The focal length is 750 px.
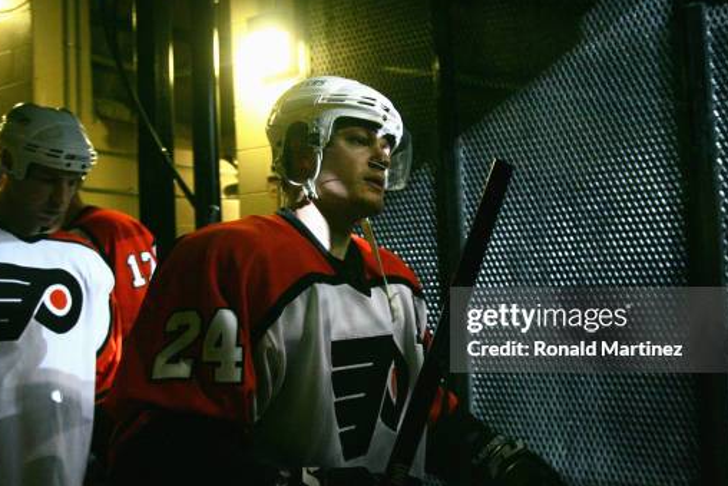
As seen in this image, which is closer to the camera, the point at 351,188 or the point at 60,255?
the point at 351,188

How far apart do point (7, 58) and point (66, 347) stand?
4.74 metres

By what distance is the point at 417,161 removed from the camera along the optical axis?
13.4ft

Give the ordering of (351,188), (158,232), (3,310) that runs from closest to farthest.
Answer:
(351,188)
(3,310)
(158,232)

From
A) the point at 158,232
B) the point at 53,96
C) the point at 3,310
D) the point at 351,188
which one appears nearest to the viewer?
the point at 351,188

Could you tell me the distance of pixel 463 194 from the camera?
395cm

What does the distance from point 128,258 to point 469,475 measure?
228cm

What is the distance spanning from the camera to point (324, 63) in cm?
442

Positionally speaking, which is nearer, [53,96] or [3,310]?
[3,310]

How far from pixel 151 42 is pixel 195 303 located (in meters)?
2.91

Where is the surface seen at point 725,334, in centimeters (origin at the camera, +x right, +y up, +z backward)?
(155, -39, -320)

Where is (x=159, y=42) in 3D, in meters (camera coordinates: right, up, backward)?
(-1.39, 1.37, -5.11)

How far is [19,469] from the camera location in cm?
339

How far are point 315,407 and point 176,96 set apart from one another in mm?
7378

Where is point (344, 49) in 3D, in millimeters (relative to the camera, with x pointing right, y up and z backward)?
(-112, 1121, -4333)

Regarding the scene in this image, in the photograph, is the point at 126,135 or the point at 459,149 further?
the point at 126,135

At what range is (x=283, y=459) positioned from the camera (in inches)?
87.0

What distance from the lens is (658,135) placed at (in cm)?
338

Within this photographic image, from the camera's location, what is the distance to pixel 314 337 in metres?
2.23

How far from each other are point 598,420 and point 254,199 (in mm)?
2517

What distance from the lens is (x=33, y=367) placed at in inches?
135

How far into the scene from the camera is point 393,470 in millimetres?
2053

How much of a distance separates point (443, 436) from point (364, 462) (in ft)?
1.23
